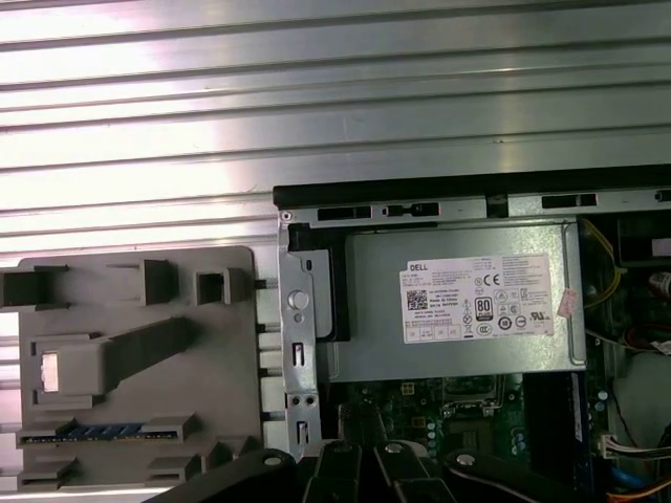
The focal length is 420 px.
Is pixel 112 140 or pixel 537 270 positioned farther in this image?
pixel 112 140

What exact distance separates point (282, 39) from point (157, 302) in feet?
0.867

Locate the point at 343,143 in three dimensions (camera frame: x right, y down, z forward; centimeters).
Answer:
(0.7, -10.4, 37.9)

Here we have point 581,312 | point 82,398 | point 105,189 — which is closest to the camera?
point 581,312

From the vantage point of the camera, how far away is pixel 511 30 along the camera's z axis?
37.7 centimetres

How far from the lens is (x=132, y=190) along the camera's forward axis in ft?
1.261

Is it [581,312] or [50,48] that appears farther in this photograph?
[50,48]

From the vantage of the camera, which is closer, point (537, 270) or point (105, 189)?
point (537, 270)

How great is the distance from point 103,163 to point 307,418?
1.058 ft

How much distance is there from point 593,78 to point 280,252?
35.1 cm

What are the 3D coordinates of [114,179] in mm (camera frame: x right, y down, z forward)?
(-207, -72, 385)

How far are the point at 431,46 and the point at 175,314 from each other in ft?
1.111

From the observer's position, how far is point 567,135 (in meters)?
0.372

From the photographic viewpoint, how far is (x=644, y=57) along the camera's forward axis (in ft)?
1.221

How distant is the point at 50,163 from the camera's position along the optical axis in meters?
0.388

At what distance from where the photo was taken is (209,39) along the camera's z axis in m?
0.386

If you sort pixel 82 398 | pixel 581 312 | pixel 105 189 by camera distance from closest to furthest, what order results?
1. pixel 581 312
2. pixel 82 398
3. pixel 105 189

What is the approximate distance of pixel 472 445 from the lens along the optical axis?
0.347 metres

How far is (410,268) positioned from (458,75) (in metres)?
0.248

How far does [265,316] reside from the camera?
0.375 m

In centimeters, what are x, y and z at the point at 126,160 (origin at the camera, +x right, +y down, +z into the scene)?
(-19.6, -9.0, 38.5)

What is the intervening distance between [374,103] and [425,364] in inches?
10.12

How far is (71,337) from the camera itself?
36.7 centimetres
